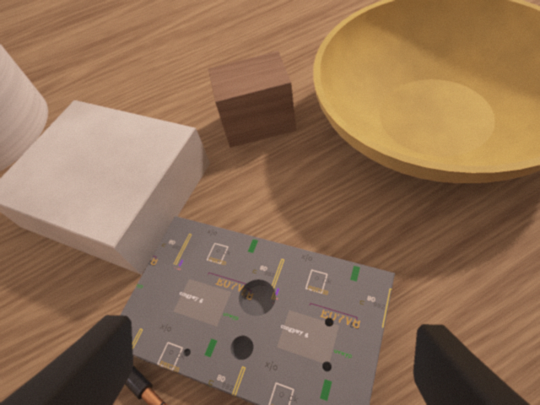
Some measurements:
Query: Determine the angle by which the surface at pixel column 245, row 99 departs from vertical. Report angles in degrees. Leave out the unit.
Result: 0
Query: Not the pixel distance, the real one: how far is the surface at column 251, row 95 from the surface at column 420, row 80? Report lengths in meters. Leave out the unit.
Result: 0.15
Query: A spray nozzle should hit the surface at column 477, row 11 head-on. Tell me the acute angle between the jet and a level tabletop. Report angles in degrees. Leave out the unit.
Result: 22
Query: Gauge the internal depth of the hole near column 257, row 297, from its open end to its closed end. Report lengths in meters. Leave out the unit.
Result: 0.01
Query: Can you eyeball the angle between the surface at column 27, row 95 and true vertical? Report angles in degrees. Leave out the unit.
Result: 0
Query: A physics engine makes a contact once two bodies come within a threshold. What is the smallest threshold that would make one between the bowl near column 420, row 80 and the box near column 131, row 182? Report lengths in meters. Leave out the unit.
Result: 0.09
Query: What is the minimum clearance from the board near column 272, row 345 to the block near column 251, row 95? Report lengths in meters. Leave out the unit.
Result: 0.08
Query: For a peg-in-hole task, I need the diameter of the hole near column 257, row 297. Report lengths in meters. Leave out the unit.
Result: 0.02
